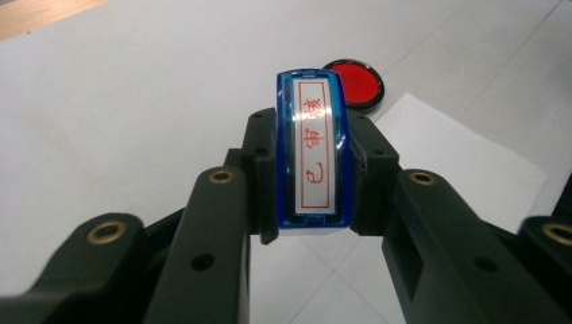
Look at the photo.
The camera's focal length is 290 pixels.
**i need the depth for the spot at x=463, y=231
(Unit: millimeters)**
around 61 mm

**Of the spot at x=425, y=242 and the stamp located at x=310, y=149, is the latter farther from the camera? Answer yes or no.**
yes

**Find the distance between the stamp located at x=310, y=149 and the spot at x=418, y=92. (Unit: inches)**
around 10.5 in

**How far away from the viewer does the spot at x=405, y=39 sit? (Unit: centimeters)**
around 35.9 cm

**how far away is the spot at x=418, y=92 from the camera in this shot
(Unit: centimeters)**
around 31.5 cm

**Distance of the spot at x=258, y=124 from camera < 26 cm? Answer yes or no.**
yes

